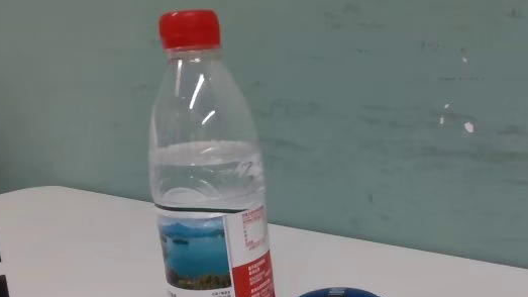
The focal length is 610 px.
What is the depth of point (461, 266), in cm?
56.1
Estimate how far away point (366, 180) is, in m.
0.628
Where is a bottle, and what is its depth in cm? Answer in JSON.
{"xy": [205, 165], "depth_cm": 32.1}
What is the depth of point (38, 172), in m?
1.019
